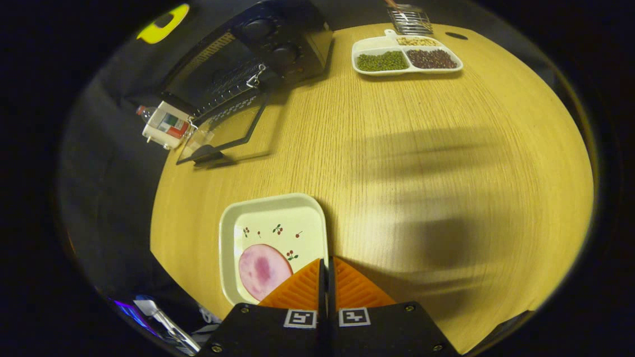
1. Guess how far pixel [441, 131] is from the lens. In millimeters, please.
136 mm
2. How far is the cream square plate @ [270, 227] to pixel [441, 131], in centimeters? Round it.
21 cm
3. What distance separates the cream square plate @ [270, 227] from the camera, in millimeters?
183 mm
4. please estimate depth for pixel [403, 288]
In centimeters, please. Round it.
11 cm
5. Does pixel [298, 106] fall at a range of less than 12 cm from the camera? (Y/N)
N
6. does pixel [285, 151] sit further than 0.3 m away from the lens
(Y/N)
N
